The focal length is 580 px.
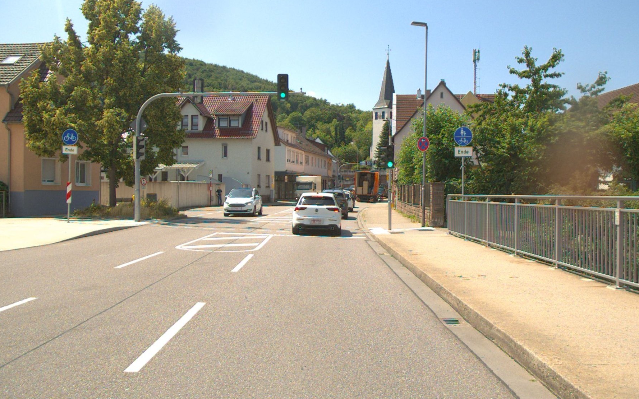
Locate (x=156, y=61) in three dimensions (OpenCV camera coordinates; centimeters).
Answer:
(-828, -664, 2948)

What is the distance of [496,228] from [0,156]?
2736cm

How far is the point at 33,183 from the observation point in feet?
104

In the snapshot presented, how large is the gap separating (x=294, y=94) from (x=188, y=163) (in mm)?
41440

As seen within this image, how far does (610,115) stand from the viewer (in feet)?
74.2

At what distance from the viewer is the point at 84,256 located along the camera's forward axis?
41.7ft

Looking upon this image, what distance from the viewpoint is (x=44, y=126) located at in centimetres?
2563

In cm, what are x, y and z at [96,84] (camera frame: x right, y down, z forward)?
(-1133, -555, 2964)

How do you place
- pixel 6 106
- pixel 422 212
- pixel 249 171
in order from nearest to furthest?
pixel 422 212 < pixel 6 106 < pixel 249 171

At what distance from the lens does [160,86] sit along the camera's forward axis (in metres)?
28.6

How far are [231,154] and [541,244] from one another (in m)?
53.0

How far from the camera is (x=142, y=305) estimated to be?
302 inches

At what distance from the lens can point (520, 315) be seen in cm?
668

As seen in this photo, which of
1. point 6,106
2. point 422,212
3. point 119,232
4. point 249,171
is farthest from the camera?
point 249,171

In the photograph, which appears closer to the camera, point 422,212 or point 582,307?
point 582,307

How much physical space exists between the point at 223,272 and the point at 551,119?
16272 millimetres

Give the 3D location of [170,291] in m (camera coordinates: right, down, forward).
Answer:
(-2.21, 1.31, 8.71)

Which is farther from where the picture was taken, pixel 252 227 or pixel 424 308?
pixel 252 227

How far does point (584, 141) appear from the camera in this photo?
869 inches

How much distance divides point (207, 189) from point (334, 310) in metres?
44.5

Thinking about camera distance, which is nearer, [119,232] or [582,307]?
[582,307]

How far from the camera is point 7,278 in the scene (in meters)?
9.58

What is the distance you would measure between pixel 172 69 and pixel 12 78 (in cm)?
980
